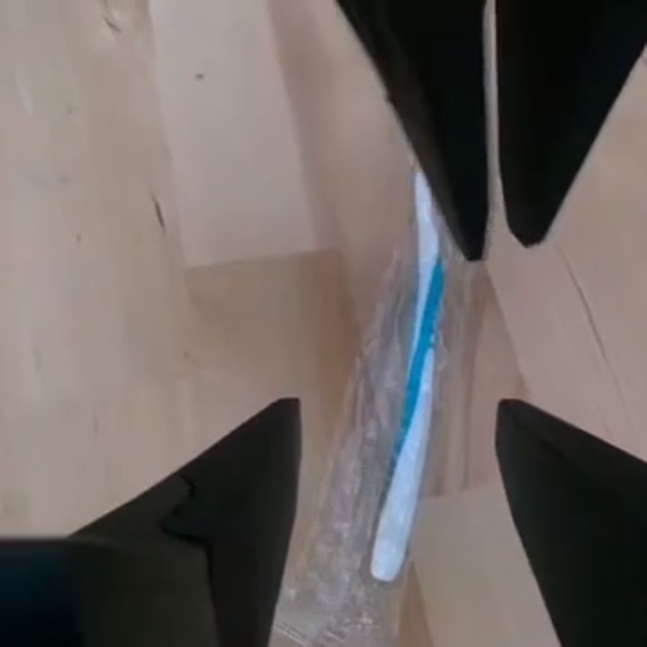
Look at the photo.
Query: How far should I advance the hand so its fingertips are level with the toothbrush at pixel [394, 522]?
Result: Approximately 3.2 cm.
